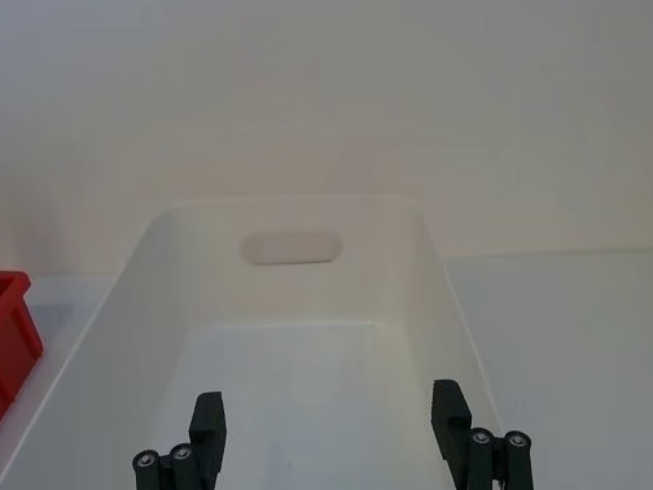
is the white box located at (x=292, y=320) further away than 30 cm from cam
Yep
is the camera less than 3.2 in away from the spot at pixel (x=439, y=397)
Nope
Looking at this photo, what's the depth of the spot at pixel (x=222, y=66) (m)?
0.408 m from the camera.
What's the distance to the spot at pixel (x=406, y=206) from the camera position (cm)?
About 37.1 cm from the camera.
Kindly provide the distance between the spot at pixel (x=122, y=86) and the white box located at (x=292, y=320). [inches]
I'd say 9.5 in.
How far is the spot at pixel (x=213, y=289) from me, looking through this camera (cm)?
Its depth is about 42.3 cm.
